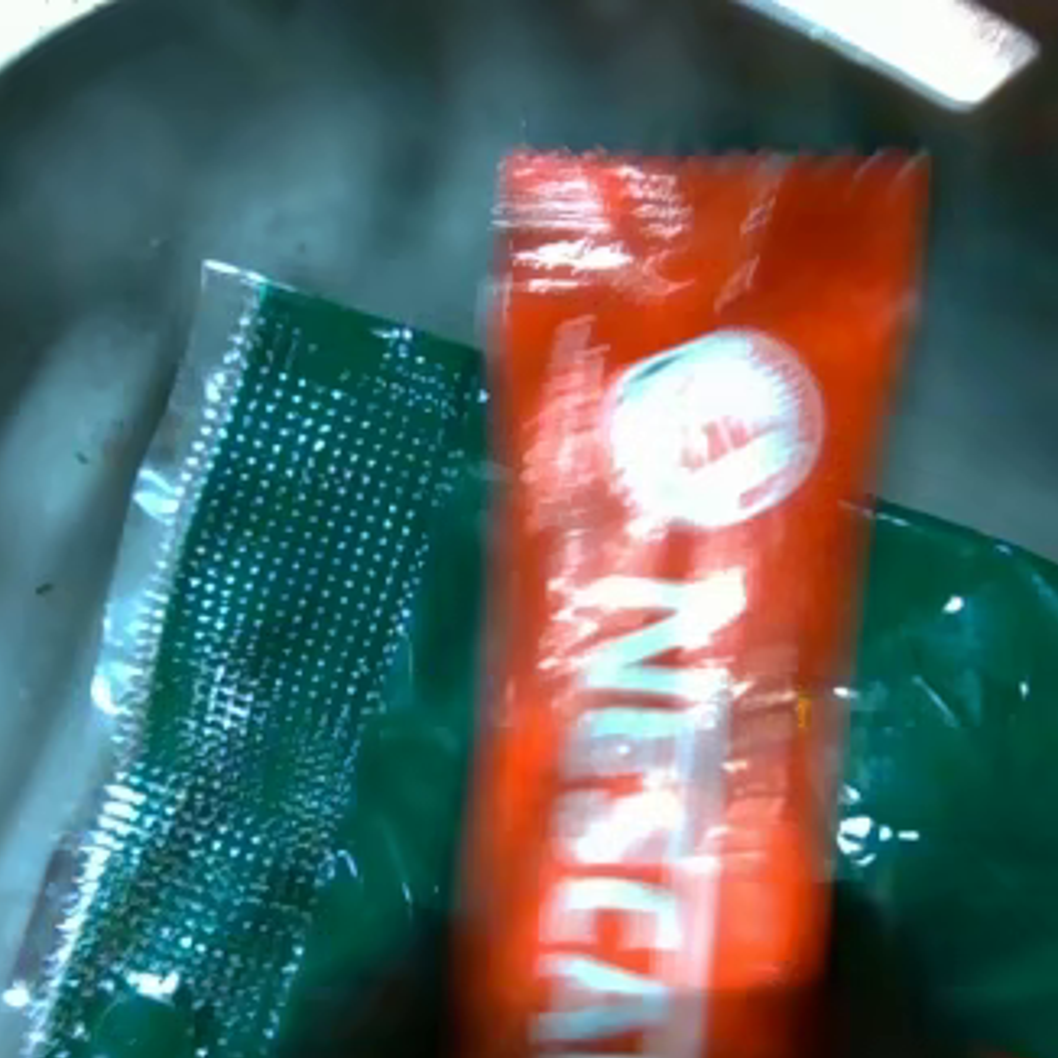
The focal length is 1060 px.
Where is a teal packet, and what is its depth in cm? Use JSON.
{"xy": [270, 563], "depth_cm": 9.4}
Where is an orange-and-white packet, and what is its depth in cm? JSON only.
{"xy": [702, 306], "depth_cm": 7.1}
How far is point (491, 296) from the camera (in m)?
0.089
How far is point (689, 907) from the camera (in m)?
0.071
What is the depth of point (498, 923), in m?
0.073
